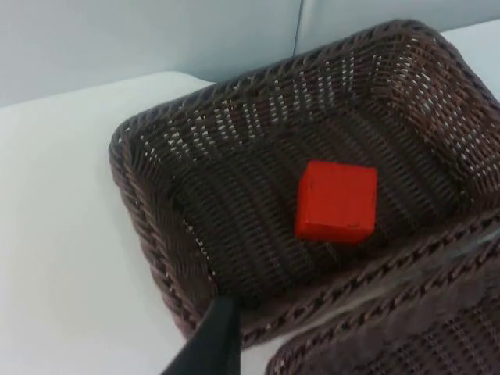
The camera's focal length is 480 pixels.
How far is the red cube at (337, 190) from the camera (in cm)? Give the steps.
Actual size ≈ 5.9 cm
Edge pixels: (333, 241), (340, 164)
Apparent size = √((340 − 333)² + (241 − 164)²) = 77 px
Distance from the camera = focal length × actual size / apparent size = 480 × 5.9 / 77 = 36.8 cm
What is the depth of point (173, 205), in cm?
39.1
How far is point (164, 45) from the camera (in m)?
0.43
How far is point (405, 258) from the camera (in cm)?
32.5
